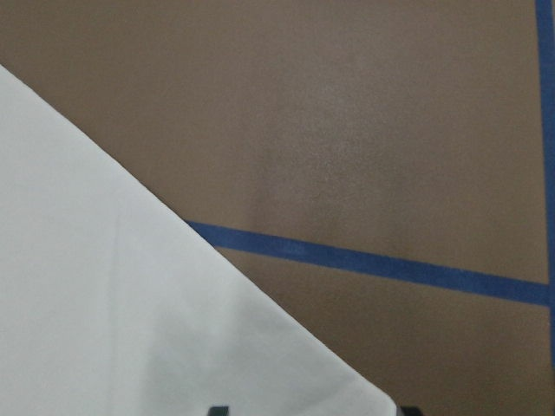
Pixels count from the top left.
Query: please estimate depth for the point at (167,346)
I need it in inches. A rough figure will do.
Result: 7in
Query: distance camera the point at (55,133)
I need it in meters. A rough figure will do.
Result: 0.21m
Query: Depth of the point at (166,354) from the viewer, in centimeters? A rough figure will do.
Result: 17cm
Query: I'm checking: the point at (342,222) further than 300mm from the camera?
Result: No
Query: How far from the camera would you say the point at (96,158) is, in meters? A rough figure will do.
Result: 0.20m
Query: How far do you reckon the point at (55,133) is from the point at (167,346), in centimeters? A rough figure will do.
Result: 13cm
